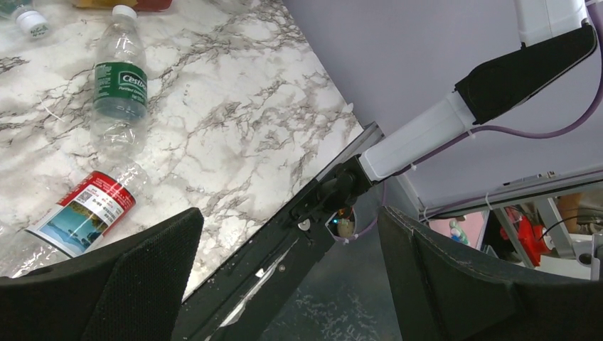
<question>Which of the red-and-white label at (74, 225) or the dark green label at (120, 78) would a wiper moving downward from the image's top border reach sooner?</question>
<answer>the dark green label</answer>
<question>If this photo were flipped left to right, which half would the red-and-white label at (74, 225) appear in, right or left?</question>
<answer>right</answer>
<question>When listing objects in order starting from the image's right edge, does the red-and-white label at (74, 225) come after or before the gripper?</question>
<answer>after</answer>
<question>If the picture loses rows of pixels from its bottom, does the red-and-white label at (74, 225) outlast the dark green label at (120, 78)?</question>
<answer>no</answer>
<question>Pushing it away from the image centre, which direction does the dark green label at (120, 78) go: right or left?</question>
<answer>left</answer>
